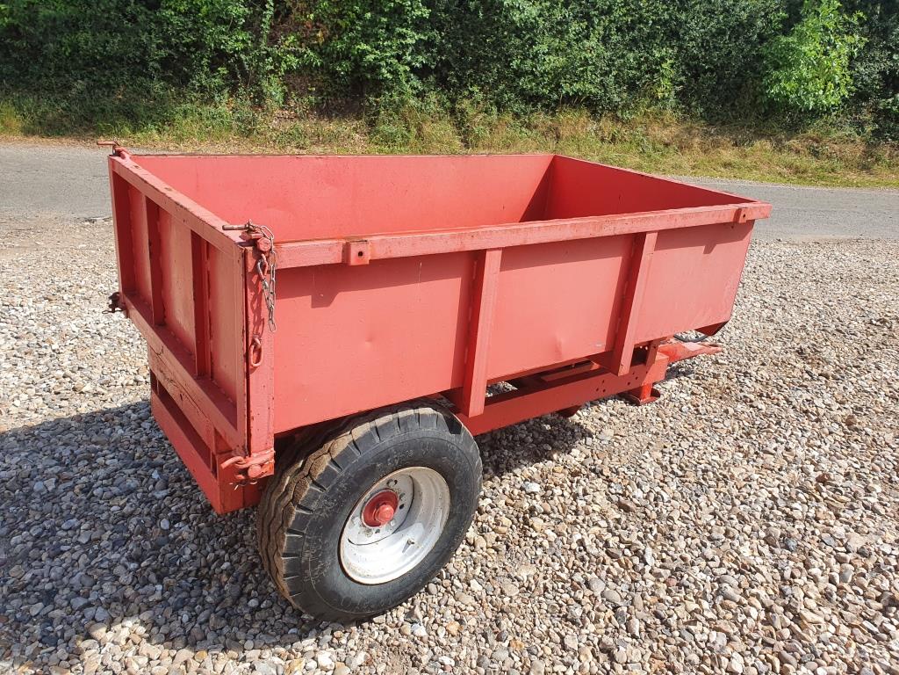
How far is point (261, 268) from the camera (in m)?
1.454
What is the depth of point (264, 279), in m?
1.454
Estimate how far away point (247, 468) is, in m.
1.637
